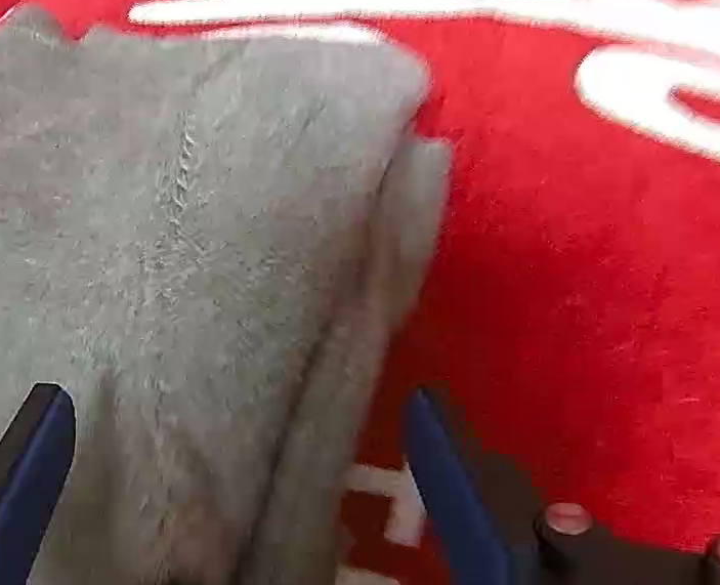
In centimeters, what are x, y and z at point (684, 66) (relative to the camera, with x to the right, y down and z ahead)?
(14.5, -9.1, 23.5)

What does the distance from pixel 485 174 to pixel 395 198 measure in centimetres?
4.9

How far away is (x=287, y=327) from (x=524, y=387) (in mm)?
73

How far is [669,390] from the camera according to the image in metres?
0.167

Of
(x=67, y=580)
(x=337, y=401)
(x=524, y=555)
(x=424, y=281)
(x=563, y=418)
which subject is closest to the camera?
(x=524, y=555)

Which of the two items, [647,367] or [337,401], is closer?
[337,401]

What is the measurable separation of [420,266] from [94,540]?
4.41 inches

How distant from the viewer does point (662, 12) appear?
0.259 m

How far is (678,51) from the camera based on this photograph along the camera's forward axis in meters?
0.241

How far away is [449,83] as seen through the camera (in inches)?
9.62

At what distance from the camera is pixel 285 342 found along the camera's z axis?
0.473 feet

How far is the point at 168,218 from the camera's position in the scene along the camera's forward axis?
165mm

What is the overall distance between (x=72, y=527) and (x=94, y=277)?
0.223ft

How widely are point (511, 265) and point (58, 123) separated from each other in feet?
0.541

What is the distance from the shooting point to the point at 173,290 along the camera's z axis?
150 mm

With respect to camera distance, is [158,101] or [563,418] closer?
[563,418]

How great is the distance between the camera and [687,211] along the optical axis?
196mm

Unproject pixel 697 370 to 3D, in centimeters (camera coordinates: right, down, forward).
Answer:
(10.2, 2.5, 16.8)

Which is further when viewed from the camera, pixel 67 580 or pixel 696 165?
pixel 696 165

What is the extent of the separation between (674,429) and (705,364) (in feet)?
0.075

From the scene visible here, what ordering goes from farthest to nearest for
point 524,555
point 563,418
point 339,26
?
point 339,26
point 563,418
point 524,555

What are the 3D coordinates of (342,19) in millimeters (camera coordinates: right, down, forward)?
(-5, -128, 280)

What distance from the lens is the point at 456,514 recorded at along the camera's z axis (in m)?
0.093
